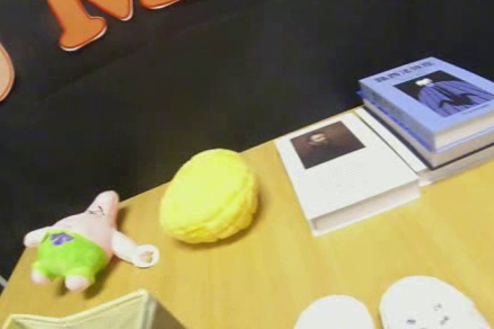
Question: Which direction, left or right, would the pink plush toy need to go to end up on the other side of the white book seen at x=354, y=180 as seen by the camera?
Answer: right

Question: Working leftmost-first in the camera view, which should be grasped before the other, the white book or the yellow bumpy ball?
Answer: the yellow bumpy ball

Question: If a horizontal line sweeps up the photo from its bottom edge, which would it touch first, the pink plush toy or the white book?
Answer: the pink plush toy

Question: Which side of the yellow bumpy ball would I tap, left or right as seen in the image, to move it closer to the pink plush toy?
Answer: right

